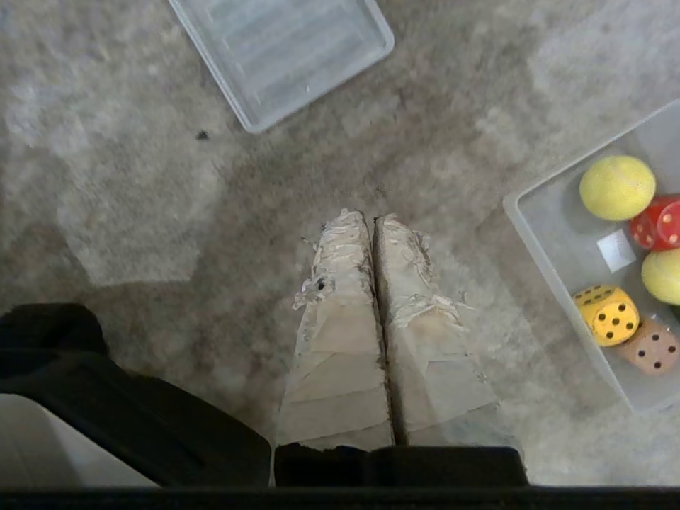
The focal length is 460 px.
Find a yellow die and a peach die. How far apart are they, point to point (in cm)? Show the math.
Yellow die: pixel (608, 314), depth ≈ 45.1 cm
Peach die: pixel (652, 348), depth ≈ 45.5 cm
Gap across the image ≈ 5.9 cm
Depth gap = 45.5 − 45.1 = 0.4 cm
Straight-line distance = √(gap across the image² + depth gap²) = √(5.9² + 0.4²) = 5.9 cm
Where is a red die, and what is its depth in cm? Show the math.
Location: (668, 221)
Opposite edges: (661, 195), (670, 248)
Span in pixels = √((670 − 661)² + (248 − 195)²) = 54 px
Physical span ≈ 5.4 cm
Distance from the camera = focal length × physical span ÷ span in pixels = 460 × 5.4 ÷ 54 = 46.0 cm
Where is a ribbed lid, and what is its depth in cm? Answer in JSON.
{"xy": [287, 49], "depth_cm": 47.4}
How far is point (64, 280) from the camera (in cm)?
52.7
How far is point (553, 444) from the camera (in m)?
0.53
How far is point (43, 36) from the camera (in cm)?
48.4
